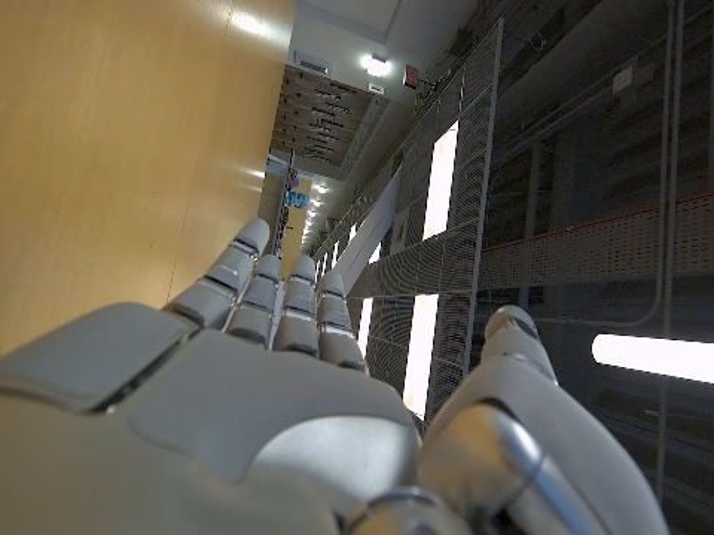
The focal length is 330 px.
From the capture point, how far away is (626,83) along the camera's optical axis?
2.086 metres

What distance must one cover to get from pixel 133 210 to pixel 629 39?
3162 mm

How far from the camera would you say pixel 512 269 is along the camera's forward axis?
2611 mm

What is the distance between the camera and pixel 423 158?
435.8 cm

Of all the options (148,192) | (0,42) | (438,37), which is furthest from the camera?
(438,37)

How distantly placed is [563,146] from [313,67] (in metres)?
3.960

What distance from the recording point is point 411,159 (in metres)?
4.752

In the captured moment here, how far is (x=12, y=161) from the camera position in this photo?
0.180 metres

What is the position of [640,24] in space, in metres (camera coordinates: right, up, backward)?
(1.835, 1.452, -2.161)

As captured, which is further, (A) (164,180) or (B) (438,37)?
(B) (438,37)

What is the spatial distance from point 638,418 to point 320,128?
6.016 metres

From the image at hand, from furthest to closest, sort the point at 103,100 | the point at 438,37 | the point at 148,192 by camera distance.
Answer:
1. the point at 438,37
2. the point at 148,192
3. the point at 103,100

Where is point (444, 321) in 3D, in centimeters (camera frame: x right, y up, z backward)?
(81.9, -47.3, -307.8)

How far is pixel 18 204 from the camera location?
18.9 cm

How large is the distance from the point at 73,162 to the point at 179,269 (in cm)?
26.0

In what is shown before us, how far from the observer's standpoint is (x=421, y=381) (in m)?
3.275

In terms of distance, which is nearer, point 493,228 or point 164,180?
point 164,180

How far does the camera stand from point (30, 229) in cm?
20.0

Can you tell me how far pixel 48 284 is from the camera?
222 millimetres

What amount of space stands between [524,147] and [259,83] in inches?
116.59

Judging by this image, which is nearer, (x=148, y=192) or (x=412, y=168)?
(x=148, y=192)

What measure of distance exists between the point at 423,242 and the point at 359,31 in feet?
9.357

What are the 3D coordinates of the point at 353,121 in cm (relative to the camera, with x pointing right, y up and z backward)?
(-6.3, 248.1, -611.4)
